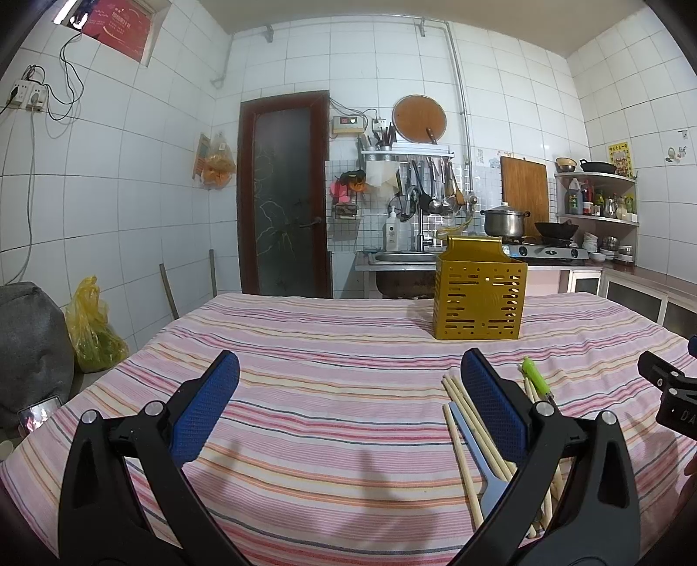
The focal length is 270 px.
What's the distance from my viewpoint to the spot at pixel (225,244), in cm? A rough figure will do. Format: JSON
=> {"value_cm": 177}
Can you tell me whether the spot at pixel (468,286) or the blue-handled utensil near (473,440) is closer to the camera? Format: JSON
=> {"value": "blue-handled utensil near (473,440)"}
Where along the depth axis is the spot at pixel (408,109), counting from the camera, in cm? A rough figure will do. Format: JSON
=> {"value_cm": 150}
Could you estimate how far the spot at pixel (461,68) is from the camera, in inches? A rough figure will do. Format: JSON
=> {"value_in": 56}
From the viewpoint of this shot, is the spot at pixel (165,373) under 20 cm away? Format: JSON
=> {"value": false}
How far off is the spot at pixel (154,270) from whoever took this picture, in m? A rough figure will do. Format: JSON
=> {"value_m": 1.17}
